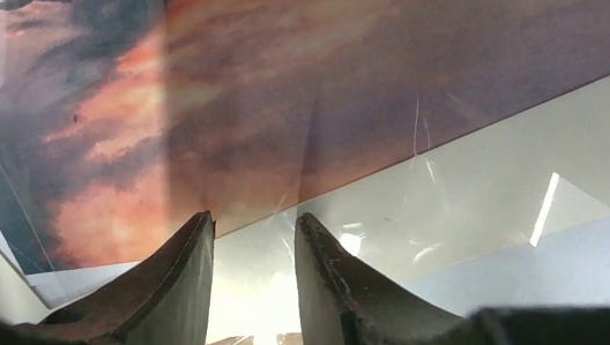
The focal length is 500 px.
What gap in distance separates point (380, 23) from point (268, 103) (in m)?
0.036

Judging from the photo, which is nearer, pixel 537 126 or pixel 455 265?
pixel 537 126

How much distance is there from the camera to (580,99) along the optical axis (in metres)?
0.129

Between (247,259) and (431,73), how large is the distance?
3.16 inches

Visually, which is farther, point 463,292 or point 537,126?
point 463,292

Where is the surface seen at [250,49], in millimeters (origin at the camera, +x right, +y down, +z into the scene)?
(-15, -32, 130)

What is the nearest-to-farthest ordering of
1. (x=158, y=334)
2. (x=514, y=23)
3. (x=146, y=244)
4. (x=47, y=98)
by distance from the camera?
1. (x=158, y=334)
2. (x=514, y=23)
3. (x=47, y=98)
4. (x=146, y=244)

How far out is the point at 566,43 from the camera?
0.123m

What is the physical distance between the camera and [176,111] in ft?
0.460

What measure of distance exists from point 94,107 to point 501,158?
11.5 cm

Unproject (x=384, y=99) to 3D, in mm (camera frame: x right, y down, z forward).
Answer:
(20, -19, 133)

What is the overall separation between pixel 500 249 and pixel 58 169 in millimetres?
138

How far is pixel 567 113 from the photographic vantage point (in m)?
0.131

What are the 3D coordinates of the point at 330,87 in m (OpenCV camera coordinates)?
(0.006, -0.023, 0.133)

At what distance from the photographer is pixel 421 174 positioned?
0.142 metres

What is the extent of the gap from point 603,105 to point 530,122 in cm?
1.7

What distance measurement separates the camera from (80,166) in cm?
15.2

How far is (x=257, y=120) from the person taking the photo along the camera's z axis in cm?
13.9

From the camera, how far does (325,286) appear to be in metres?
0.090

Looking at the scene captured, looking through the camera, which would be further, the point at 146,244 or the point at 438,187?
the point at 146,244

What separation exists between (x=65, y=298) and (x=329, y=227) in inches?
4.13

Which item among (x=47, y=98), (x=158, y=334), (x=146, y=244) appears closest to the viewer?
(x=158, y=334)

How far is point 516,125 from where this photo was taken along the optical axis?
133 mm
